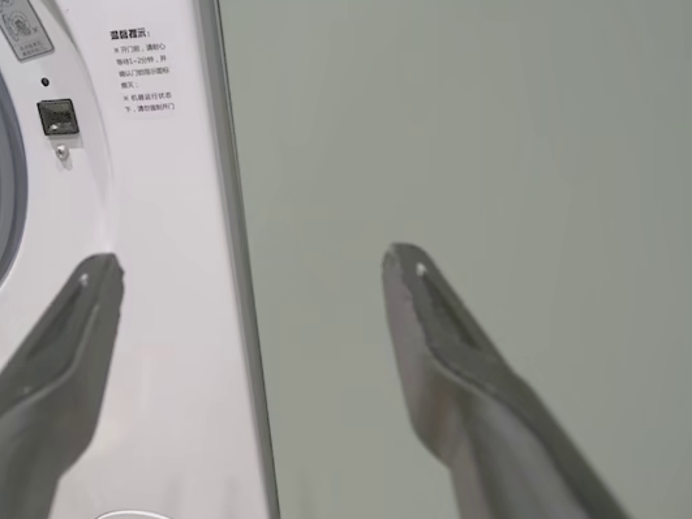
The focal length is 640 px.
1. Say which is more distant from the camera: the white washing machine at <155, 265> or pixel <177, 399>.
pixel <177, 399>
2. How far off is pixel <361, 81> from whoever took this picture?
31.9 centimetres
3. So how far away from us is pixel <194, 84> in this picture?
31.7 centimetres
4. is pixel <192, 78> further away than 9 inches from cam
yes
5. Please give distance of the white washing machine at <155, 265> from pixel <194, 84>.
12.0 centimetres
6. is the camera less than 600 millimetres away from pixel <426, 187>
yes
